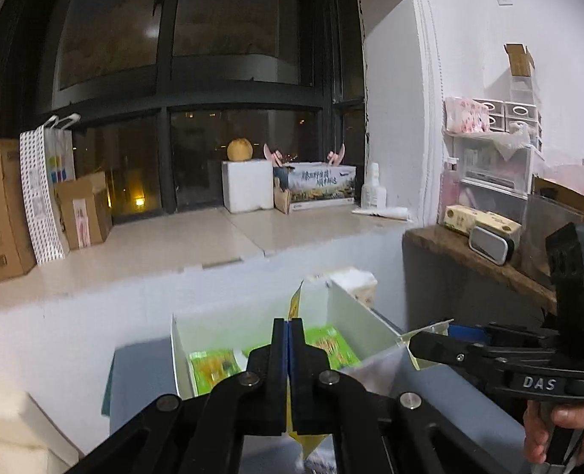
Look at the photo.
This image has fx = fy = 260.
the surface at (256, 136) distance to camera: 1.05 meters
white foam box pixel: (248, 185)
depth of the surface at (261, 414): 0.06 meters
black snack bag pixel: Not in this picture
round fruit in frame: Yes
